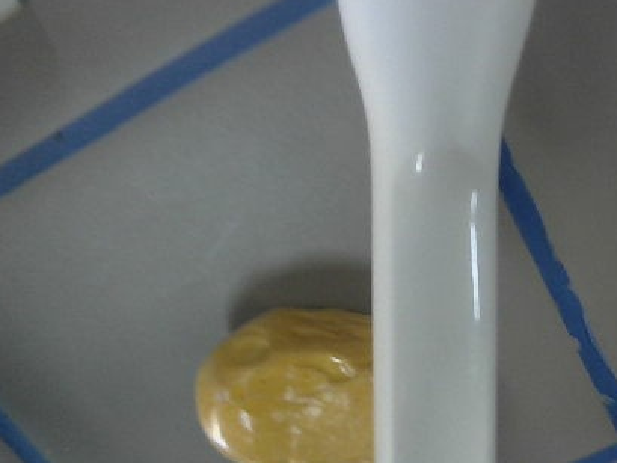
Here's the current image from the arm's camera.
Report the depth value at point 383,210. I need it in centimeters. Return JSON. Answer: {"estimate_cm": 13.5}
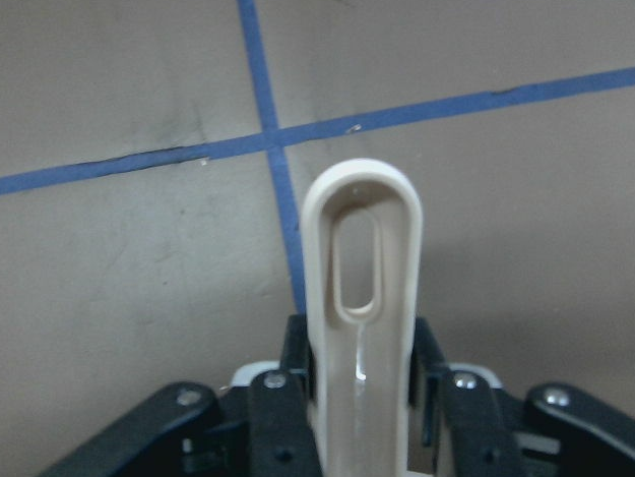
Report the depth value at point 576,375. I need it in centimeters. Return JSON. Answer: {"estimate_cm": 24.0}
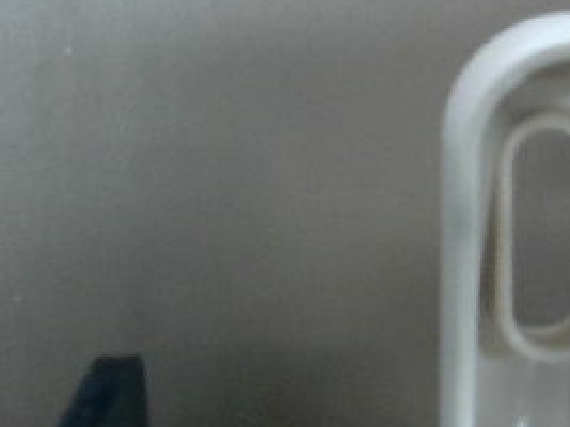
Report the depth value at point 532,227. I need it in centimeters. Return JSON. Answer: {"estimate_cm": 21.0}
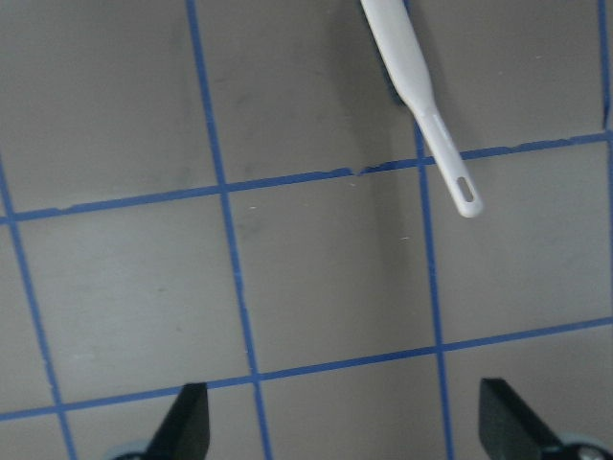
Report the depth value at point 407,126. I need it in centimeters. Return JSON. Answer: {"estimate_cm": 51.8}
